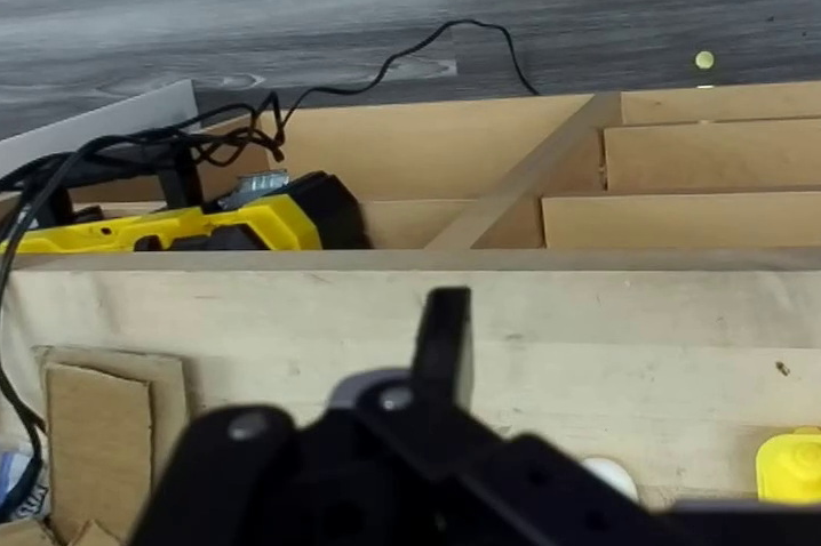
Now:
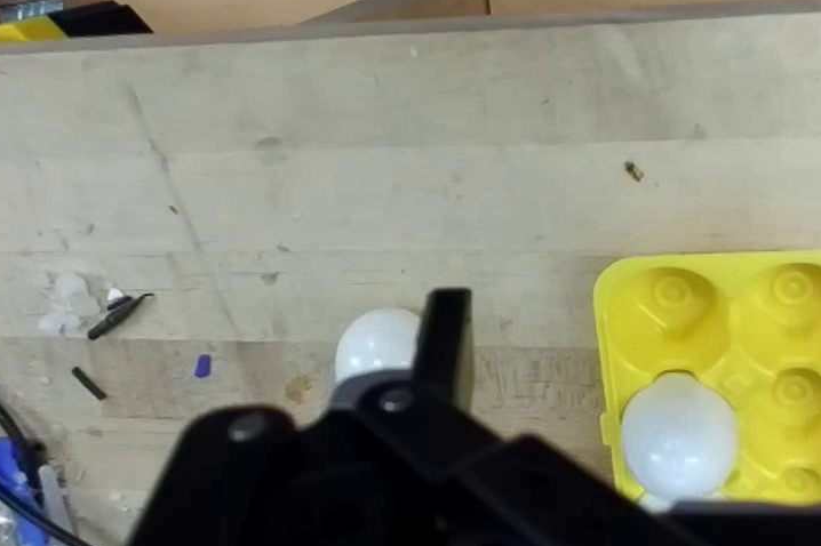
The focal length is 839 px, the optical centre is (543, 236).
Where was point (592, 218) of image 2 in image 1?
[751, 399]
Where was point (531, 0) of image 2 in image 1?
[640, 145]
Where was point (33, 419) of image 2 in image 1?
hidden
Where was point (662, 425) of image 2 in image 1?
out of view
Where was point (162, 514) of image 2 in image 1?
on the gripper
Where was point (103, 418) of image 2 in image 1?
hidden
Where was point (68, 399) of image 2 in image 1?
hidden
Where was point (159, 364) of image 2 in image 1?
hidden
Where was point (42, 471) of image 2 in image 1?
out of view
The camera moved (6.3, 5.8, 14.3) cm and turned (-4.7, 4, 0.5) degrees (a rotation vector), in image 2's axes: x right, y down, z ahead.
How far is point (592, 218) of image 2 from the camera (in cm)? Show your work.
Same point in image 1: (751, 399)
Lens distortion: small
Corrected for the turn = (751, 399) rotated by (4.7, -4, -0.5) degrees = (689, 325)
Parallax in y = 325 − 218 = 107 px
Pixels from centre = 325 − 236 = 89 px
Depth = (focal length × move down − pixels from centre × move ahead) ÷ parallax = (839 × 5.8 − 89 × 14.3) ÷ 107 = (4866.2 − 1272.7) ÷ 107 = 3593.5 ÷ 107 = 33.6 cm
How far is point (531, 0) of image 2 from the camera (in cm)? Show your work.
Same point in image 1: (640, 145)
Lens distortion: small
Corrected for the turn = (640, 145) rotated by (4.7, -4, -0.5) degrees = (581, 75)
Parallax in y = 75 − 0 = 75 px
Pixels from centre = 75 − 236 = -161 px
Depth = (focal length × move down − pixels from centre × move ahead) ÷ parallax = (839 × 5.8 − (-161) × 14.3) ÷ 75 = (4866.2 − (-2302.3)) ÷ 75 = 7168.5 ÷ 75 = 95.6 cm
